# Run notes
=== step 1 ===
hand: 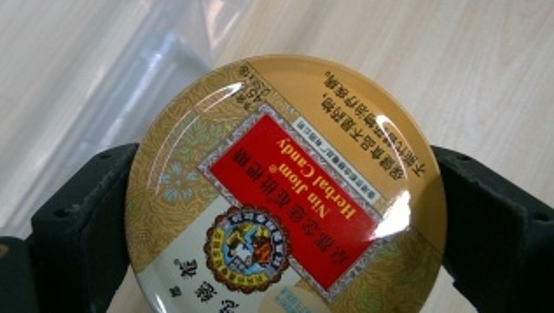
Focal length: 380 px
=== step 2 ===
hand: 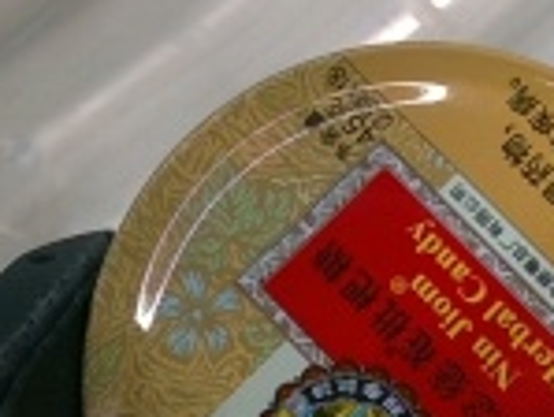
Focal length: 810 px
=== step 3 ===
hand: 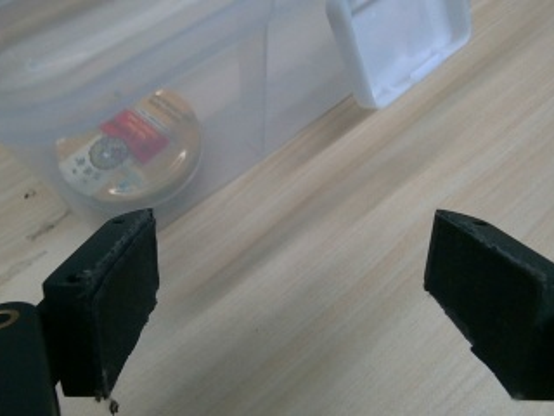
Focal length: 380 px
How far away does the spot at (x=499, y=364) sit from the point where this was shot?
3.0 inches
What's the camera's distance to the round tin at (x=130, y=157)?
6.9 inches
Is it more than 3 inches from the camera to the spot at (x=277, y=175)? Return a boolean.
True
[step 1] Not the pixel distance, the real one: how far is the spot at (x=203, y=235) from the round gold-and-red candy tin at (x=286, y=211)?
0.7 inches
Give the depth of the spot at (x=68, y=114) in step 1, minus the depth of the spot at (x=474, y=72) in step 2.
5.5 inches
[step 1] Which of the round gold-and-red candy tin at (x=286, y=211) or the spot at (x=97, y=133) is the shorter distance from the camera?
The round gold-and-red candy tin at (x=286, y=211)
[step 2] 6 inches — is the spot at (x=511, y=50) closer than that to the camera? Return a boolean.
False
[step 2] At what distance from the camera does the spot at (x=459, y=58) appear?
3.2 inches
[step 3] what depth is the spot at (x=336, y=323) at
6.8 inches
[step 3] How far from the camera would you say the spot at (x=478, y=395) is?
6.4 inches
